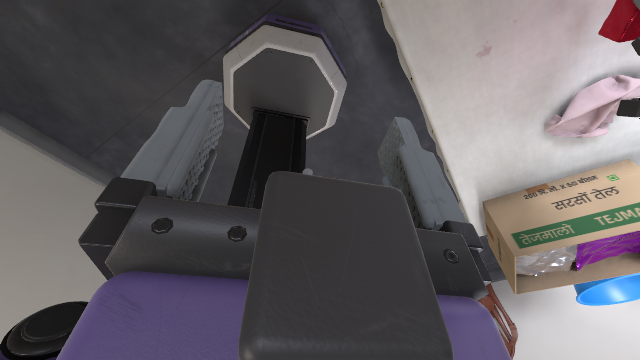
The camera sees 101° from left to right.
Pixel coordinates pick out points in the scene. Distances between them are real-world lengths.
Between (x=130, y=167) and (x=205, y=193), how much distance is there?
75.17 inches

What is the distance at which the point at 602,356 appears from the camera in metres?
2.072

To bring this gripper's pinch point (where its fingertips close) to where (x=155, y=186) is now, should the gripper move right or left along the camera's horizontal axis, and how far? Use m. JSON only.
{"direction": "left", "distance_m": 0.045}

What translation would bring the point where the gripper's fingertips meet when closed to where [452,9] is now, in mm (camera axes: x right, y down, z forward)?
(220, -240, 273)

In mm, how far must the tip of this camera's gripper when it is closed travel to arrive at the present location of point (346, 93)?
1252

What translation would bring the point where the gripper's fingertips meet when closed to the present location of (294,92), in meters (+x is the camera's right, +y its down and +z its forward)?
(-0.095, -0.314, 0.904)

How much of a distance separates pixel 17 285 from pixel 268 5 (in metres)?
1.634

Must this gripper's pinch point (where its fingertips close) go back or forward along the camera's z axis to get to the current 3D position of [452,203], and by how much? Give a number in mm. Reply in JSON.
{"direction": "back", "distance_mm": 45}

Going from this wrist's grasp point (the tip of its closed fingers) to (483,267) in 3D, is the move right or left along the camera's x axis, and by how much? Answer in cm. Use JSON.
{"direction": "right", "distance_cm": 6.3}

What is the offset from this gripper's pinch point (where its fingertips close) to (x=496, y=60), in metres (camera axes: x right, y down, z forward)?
(0.329, -0.184, 0.332)

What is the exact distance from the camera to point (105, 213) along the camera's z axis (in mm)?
75

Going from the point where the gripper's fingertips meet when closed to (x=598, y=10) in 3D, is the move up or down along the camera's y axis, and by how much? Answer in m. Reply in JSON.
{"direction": "up", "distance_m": 0.241}

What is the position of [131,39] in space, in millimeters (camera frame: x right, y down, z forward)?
(-807, -602, 1140)

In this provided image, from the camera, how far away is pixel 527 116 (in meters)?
0.572

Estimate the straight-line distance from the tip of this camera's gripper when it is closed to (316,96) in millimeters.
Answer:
966

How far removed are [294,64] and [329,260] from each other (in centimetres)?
103.8

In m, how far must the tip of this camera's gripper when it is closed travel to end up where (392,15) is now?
0.383

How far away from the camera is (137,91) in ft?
4.289

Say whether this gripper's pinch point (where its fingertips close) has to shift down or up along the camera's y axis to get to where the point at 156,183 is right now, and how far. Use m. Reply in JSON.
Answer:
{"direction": "down", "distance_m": 0.035}

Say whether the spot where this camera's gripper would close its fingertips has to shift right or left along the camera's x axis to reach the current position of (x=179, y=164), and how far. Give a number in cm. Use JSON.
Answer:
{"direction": "left", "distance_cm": 4.2}
